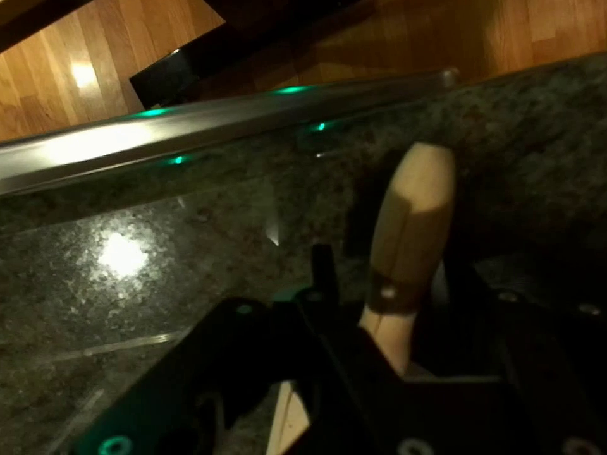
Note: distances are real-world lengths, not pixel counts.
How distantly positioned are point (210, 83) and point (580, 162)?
1020 mm

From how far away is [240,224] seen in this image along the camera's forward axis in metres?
0.194

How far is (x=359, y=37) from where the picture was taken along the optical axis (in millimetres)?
1054

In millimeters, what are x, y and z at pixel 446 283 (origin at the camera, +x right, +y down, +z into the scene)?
(48, 19, 156)

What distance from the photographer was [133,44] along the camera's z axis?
1081 millimetres

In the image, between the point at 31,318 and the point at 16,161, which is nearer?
the point at 31,318

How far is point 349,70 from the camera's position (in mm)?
1072

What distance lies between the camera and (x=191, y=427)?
83mm

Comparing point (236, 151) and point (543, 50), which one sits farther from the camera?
point (543, 50)

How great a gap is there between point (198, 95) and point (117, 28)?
239 millimetres

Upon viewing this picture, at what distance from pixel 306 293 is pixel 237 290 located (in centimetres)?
7.9

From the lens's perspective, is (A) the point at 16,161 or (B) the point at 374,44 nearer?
(A) the point at 16,161

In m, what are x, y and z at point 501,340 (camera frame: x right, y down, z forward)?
(0.043, 0.024, 0.101)

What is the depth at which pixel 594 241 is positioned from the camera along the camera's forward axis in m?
0.187

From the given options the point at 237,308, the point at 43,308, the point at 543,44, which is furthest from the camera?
the point at 543,44

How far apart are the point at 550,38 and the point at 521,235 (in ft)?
3.458

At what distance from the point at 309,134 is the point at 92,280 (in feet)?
0.375

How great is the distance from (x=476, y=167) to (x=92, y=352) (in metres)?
0.186

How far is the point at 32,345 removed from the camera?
0.212 metres

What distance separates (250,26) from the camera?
77.9cm

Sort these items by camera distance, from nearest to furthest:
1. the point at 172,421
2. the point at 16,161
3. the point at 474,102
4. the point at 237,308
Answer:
the point at 172,421
the point at 237,308
the point at 474,102
the point at 16,161

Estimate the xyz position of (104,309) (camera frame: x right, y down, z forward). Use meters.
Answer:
(-0.089, 0.037, 0.206)

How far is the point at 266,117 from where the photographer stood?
0.214m
